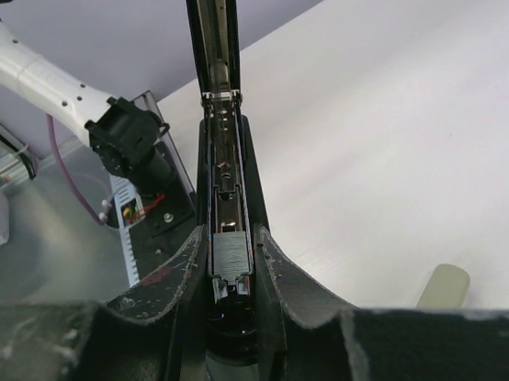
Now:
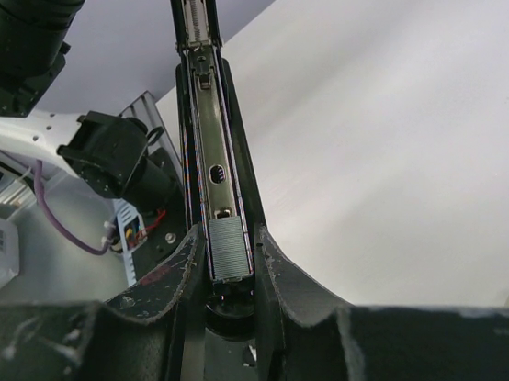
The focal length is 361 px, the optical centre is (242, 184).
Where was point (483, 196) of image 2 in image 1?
[426, 205]
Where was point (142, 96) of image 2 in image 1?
[144, 95]
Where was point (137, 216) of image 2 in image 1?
[135, 198]
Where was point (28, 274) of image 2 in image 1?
[16, 244]
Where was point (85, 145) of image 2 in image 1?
[111, 128]
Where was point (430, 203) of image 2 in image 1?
[387, 207]
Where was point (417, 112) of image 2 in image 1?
[384, 138]
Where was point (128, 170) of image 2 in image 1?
[141, 154]
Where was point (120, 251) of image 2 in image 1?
[117, 226]
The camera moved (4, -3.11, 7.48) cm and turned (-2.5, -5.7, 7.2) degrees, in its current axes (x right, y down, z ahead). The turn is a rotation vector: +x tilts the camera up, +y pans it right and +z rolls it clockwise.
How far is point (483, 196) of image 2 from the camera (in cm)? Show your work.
Match in image 1: (426, 205)
Lens distortion: small
Without the rotation = (426, 205) rotated by (2.5, 5.7, -7.2) degrees = (474, 163)
Shift in y = 163 − 196 = -33 px
Pixels from centre = 163 − 184 = -21 px
Depth = (focal length × move down − pixels from centre × move ahead) ÷ shift = (361 × (-3.11) − (-21) × 7.48) ÷ (-33) = (-1122.71 − (-157.08)) ÷ (-33) = -965.63 ÷ (-33) = 29.3 cm
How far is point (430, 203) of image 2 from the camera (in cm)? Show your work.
Match in image 1: (387, 207)
Lens distortion: small
Without the rotation = (387, 207) rotated by (2.5, 5.7, -7.2) degrees = (431, 170)
Shift in y = 170 − 203 = -33 px
Pixels from centre = 170 − 184 = -14 px
Depth = (focal length × move down − pixels from centre × move ahead) ÷ shift = (361 × (-3.11) − (-14) × 7.48) ÷ (-33) = (-1122.71 − (-104.72)) ÷ (-33) = -1017.99 ÷ (-33) = 30.8 cm
